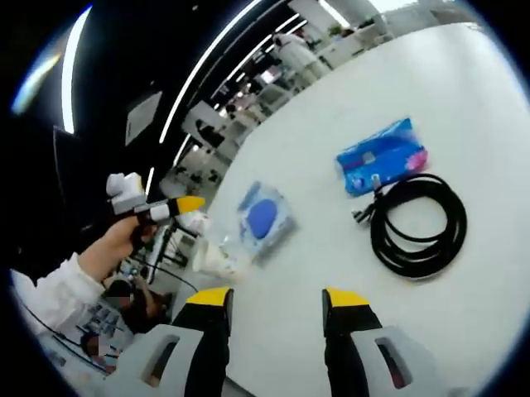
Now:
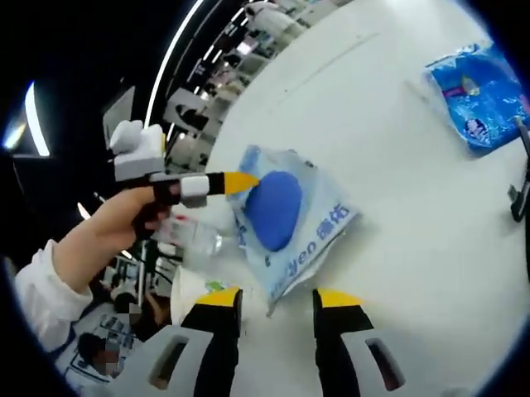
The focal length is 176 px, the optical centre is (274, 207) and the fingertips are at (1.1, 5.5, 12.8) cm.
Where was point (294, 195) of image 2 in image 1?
[272, 213]
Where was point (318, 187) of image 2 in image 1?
[282, 209]
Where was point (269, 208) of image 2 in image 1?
[259, 219]
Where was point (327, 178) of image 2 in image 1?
[287, 205]
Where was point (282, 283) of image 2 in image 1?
[259, 250]
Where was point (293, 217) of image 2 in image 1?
[269, 223]
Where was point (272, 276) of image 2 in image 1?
[255, 250]
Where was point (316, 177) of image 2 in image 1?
[282, 204]
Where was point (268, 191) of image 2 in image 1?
[260, 209]
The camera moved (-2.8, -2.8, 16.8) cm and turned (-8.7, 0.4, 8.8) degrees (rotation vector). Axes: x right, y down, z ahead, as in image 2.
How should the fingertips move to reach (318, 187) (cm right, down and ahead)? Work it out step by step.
Match in image 1: (282, 209)
Lens distortion: small
With the camera's turn undone = (282, 209) rotated by (8.7, -0.4, -8.8) degrees = (279, 181)
Disparity in x = 279 - 318 = -39 px
Pixels from centre = 279 - 274 = 5 px
Depth = (focal length * move right - pixels from centre * move ahead) / disparity = (176 * (-2.8) - 5 * 16.8) / (-39) = (-492.8 - 84) / (-39) = -576.8 / (-39) = 14.8 cm
Right of the camera = (x - centre x) * depth / focal length = (318 - 274) * 14.8 / 176 = 3.7 cm
Down from the camera = (y - centre y) * depth / focal length = (187 - 207) * 14.8 / 176 = -1.7 cm
Offset = (right, down, depth) - fingertips = (3.7, -1.7, 14.8) - (1.1, 5.5, 12.8) = (2.6, -7.2, 2.0) cm
Would the fingertips close on that exact spot? no
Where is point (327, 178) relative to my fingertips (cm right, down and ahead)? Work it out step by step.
Match in image 1: (287, 205)
Lens distortion: too large to triangulate
Depth ≈ 13.9 cm
Right of the camera ≈ 4.4 cm
Down from the camera ≈ -2.4 cm
Offset = (right, down, depth) - fingertips = (4.4, -2.4, 13.9) - (1.1, 5.5, 12.8) = (3.3, -7.9, 1.1) cm
Would the fingertips close on that exact spot? no
